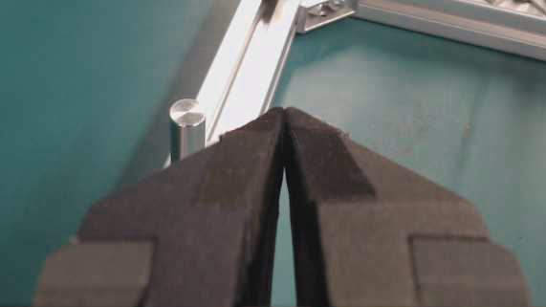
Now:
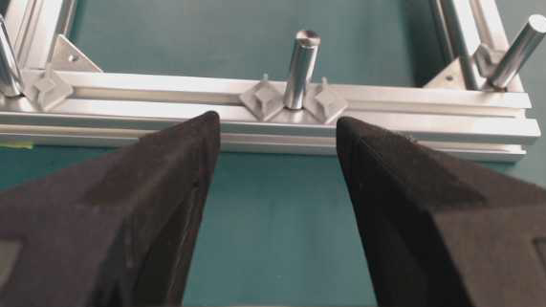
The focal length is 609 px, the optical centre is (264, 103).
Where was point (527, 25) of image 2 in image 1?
out of view
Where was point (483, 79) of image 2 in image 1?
out of view
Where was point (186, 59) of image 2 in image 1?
out of view
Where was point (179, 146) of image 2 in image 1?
on the gripper
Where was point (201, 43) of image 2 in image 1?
out of view
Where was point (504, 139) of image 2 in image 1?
out of view
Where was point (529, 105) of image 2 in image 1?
out of view
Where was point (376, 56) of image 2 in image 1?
out of view
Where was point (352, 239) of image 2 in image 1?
out of view
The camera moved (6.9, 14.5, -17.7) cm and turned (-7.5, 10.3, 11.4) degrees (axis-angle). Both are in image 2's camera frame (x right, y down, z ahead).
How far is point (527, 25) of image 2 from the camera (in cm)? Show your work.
In image 1: out of view, so can't triangulate
Estimated depth ≈ 32.3 cm
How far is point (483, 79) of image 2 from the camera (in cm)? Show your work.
In image 1: out of view, so can't triangulate
Estimated depth ≈ 36.7 cm
